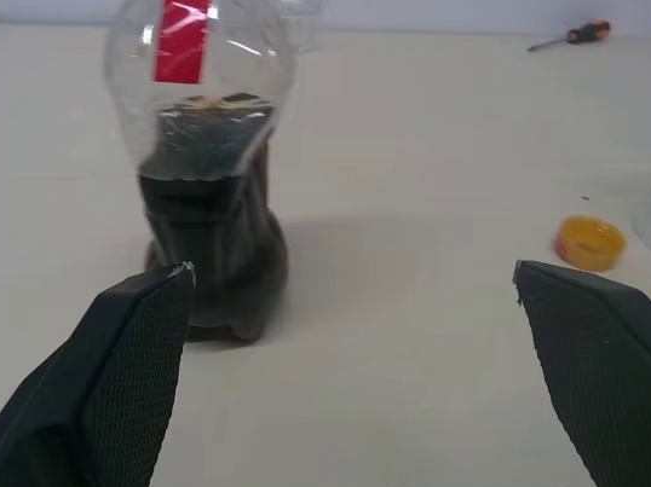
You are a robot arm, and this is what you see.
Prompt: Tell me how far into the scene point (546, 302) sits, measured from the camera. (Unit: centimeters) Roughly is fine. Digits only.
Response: 9

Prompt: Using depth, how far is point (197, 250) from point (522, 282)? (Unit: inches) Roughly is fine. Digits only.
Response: 4

